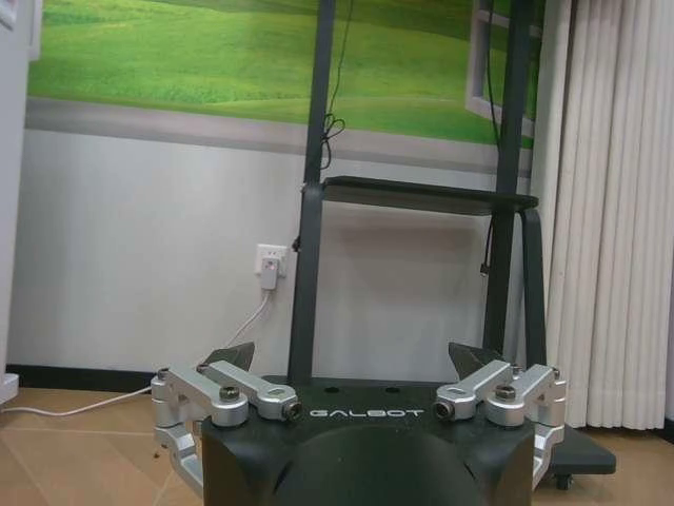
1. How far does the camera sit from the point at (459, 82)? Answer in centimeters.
117.8
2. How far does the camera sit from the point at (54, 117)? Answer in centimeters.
108.0
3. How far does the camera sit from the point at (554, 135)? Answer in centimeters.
107.0
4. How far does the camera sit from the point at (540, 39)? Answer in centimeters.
118.3
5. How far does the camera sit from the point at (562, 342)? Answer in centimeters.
106.5
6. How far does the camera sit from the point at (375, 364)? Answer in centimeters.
117.8
